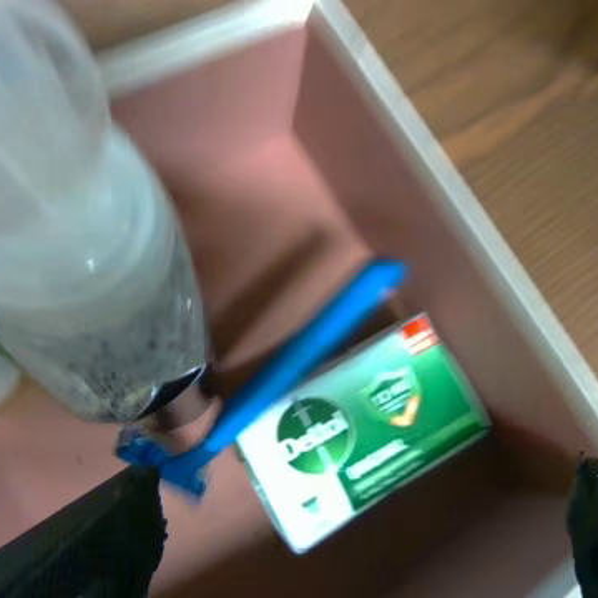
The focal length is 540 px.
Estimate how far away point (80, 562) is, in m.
0.069
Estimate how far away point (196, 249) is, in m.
0.230
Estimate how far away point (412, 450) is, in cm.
20.3
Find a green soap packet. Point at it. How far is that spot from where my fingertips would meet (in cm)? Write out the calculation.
Where the fingertips would meet: at (350, 490), depth ≈ 9.5 cm
Green soap packet: at (386, 414), depth ≈ 20.3 cm
Forward = object depth - fingertip depth = 20.3 - 9.5 = 10.8 cm
Right of the fingertips ≈ 1.2 cm
Down from the fingertips ≈ 0.9 cm
Total distance = √(forward² + right² + down²) = √(10.8² + 1.2² + 0.9²) = 10.9 cm
